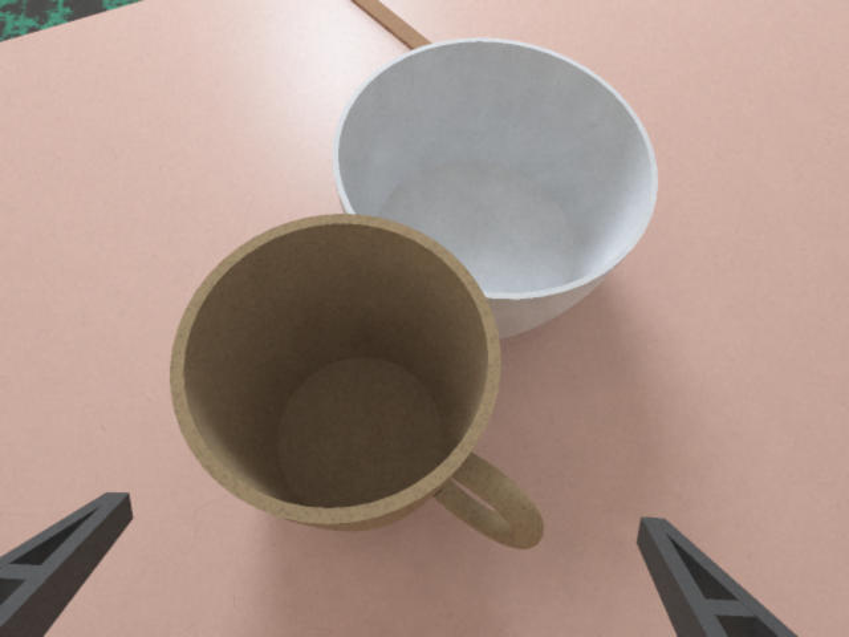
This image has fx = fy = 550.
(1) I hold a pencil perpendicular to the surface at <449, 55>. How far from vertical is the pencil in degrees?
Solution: around 88 degrees
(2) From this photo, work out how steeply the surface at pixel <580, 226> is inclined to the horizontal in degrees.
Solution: around 74 degrees
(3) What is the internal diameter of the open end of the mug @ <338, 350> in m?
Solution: around 0.09 meters
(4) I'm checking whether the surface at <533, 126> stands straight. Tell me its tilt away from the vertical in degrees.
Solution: around 11 degrees
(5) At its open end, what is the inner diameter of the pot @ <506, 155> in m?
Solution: around 0.14 meters
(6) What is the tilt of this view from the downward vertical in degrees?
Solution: around 24 degrees
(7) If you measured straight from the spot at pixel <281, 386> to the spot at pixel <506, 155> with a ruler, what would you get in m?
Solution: around 0.19 meters
